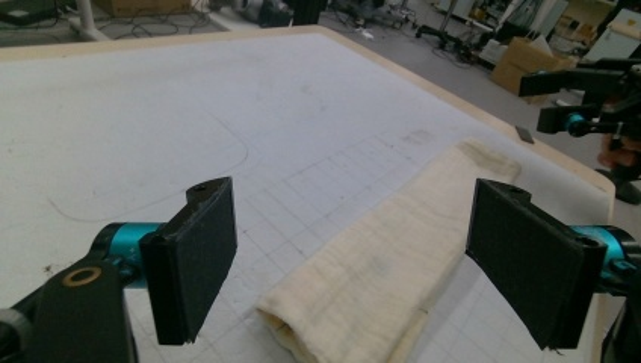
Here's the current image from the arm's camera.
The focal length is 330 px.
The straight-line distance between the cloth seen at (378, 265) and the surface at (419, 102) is 32.4 centimeters.
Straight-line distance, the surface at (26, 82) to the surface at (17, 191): 14.2 centimeters.
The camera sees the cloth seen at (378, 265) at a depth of 21.3 centimeters.
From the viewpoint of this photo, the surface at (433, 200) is 27.2 centimeters away.
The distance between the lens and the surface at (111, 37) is 179.4 centimeters.
